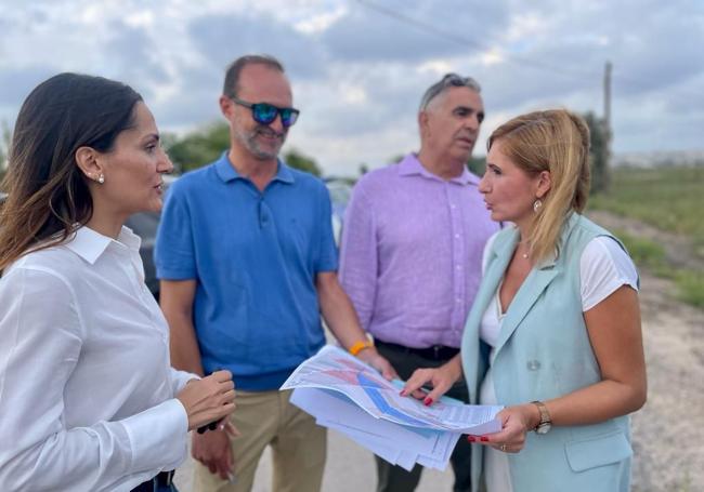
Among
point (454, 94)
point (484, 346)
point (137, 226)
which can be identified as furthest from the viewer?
point (137, 226)

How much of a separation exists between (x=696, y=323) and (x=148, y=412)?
24.7 ft

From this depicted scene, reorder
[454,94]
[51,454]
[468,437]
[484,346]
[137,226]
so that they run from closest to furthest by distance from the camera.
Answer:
[51,454] → [468,437] → [484,346] → [454,94] → [137,226]

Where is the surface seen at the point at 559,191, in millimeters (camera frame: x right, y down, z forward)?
(619, -162, 1833)

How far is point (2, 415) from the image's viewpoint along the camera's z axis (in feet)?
3.96

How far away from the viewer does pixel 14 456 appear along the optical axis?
121 centimetres

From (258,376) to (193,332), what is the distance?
31 centimetres

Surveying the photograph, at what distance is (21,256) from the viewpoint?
1311 mm

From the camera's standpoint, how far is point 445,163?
287 cm

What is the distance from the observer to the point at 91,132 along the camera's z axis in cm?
141

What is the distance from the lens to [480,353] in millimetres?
2143

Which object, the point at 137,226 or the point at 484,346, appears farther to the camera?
the point at 137,226

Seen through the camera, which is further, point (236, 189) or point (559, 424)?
point (236, 189)

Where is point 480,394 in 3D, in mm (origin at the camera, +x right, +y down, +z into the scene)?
(449, 519, 2150)

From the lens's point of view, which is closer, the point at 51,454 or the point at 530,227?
the point at 51,454

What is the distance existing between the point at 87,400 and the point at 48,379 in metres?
0.15

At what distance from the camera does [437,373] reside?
2.13 m

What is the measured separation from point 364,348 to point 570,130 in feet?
3.91

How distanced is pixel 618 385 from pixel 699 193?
37.0m

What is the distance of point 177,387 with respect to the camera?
5.70ft

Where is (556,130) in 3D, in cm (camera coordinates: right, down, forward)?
(62, -35, 186)

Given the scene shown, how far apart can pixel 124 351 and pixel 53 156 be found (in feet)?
1.54

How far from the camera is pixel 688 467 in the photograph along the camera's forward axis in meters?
3.56
